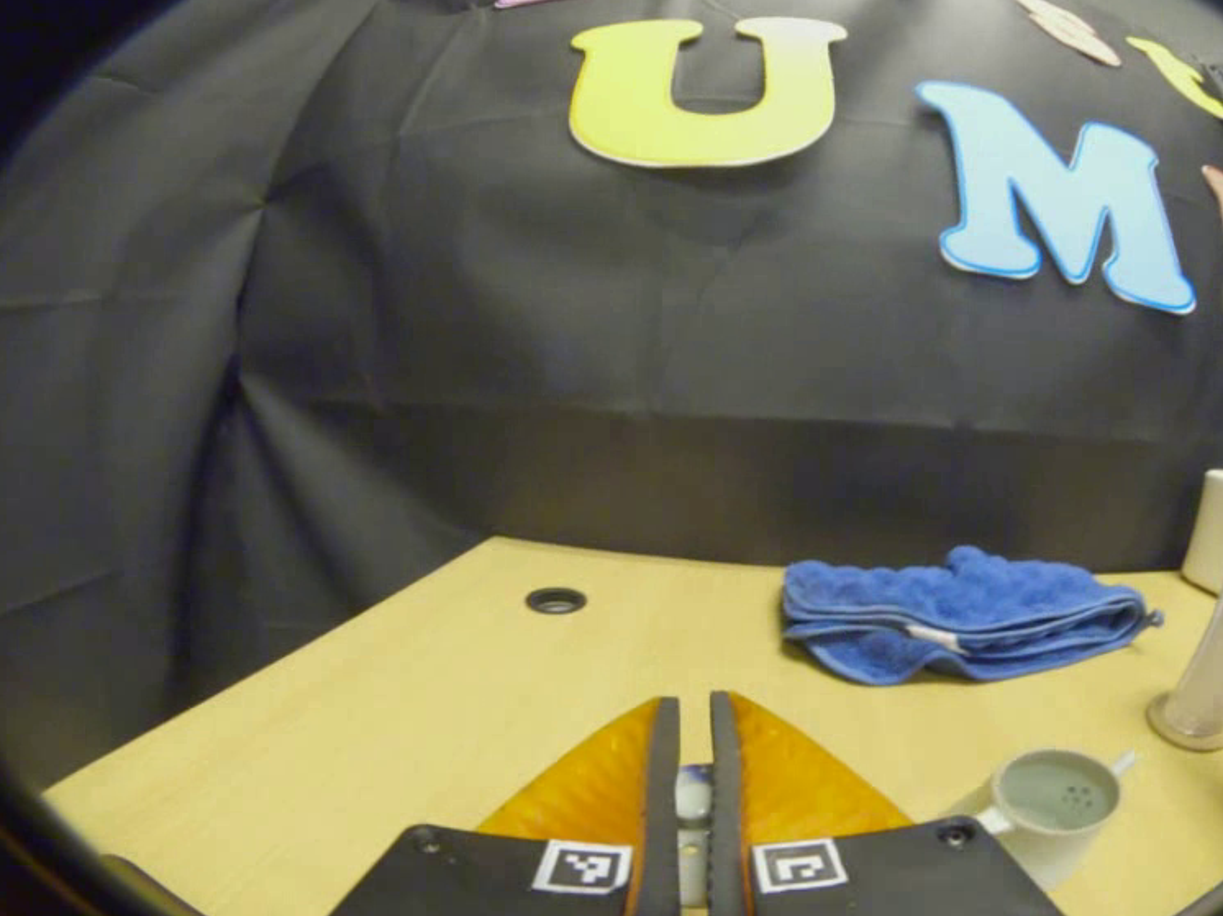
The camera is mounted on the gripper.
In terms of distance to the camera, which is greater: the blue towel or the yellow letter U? the yellow letter U
